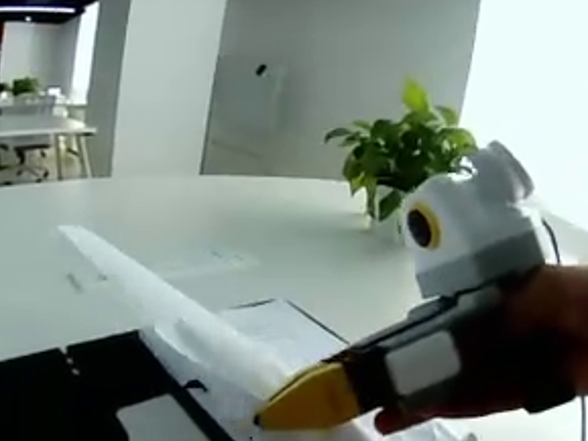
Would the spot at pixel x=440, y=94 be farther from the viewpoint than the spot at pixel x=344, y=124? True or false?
false
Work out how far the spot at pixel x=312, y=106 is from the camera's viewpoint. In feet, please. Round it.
10 feet
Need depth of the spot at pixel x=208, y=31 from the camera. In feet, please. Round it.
9 feet
